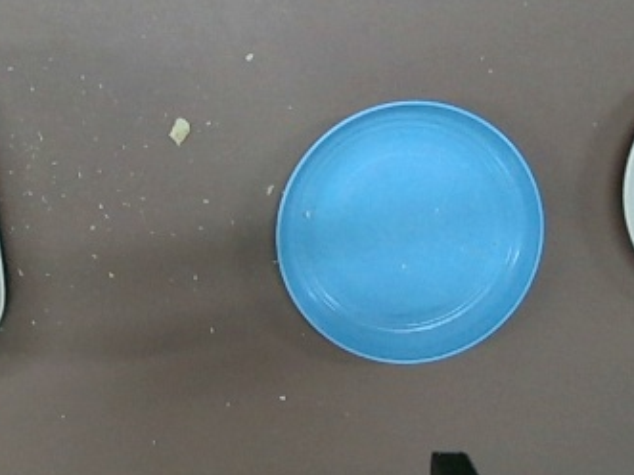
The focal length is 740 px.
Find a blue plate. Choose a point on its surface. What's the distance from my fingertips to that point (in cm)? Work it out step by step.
Where the fingertips would meet: pixel (214, 468), depth ≈ 16.4 cm
Blue plate: pixel (410, 226), depth ≈ 56.5 cm
Forward = object depth − fingertip depth = 56.5 − 16.4 = 40.1 cm
Right of the fingertips ≈ 12.4 cm
Down from the fingertips ≈ -3.3 cm
Total distance = √(forward² + right² + down²) = √(40.1² + 12.4² + (-3.3)²) = 42.1 cm
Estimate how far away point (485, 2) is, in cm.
54.6
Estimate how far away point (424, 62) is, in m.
0.552
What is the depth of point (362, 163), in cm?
55.6
